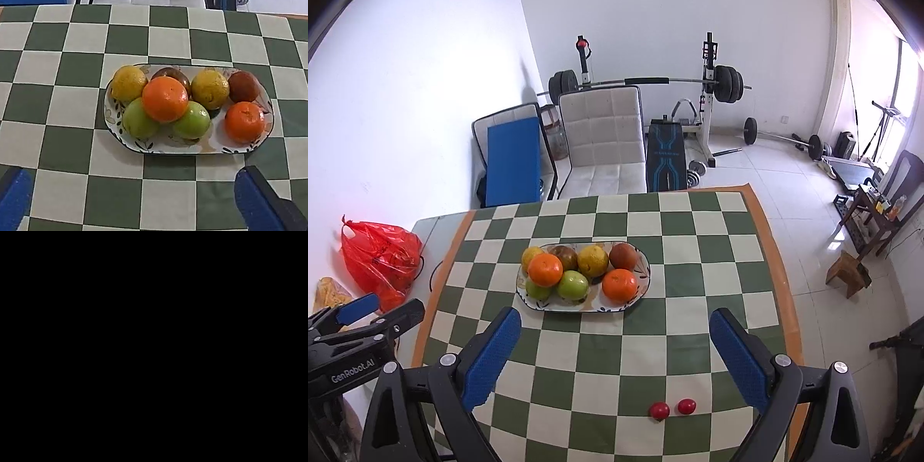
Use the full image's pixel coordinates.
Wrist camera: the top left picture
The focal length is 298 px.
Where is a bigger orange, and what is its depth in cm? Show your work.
Pixel: (166, 100)
Edge pixels: (160, 76), (169, 122)
Size in the image = sqrt((169 - 160)**2 + (122 - 76)**2) = 47 px
Actual size ~ 5.9 cm
Depth = focal length * actual size / size in the image = 298 * 5.9 / 47 = 37.4 cm
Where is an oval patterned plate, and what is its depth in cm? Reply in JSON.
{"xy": [267, 124], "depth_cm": 42.8}
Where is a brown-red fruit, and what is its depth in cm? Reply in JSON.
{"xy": [245, 86], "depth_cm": 42.6}
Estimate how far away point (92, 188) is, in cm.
40.0
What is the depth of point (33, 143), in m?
0.434
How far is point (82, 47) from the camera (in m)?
0.535
